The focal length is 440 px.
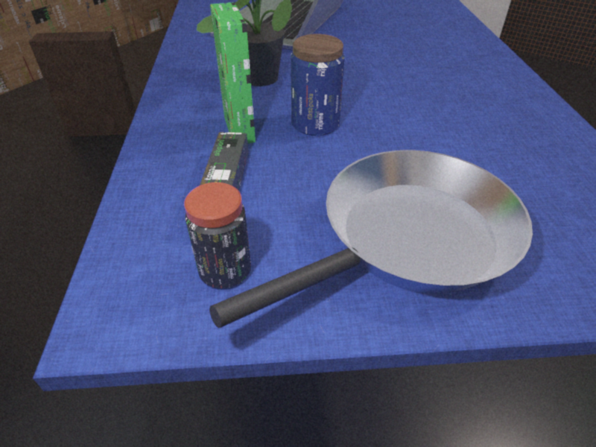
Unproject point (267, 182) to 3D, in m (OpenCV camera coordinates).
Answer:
(-0.044, -0.059, 0.635)

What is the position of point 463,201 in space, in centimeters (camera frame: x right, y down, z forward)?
(22.5, -3.0, 60.0)

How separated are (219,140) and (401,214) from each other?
0.284 meters

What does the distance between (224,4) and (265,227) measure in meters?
0.337

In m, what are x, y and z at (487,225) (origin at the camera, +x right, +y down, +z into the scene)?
(0.244, 0.002, 0.566)

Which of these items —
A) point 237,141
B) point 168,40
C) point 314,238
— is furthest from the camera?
point 168,40

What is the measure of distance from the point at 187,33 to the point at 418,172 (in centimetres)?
72.2

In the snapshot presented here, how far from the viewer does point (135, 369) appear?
426 mm

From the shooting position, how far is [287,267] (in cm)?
52.0

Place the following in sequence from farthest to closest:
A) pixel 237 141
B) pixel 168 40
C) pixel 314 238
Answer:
pixel 168 40 > pixel 237 141 > pixel 314 238

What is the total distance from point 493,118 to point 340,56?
1.008 feet

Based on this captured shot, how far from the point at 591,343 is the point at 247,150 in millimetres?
500

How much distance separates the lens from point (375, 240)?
54.6 centimetres

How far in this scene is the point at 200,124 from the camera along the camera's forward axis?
752 mm

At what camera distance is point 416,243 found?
541 millimetres

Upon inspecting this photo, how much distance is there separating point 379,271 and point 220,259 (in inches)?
6.65

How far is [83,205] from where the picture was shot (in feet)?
5.821

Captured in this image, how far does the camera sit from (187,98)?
32.17 inches

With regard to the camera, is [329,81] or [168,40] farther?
[168,40]

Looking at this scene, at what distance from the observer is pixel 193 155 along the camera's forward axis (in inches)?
26.97

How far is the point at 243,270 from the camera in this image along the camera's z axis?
48.9cm

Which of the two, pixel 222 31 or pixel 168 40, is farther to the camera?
pixel 168 40

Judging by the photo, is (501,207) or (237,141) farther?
(237,141)
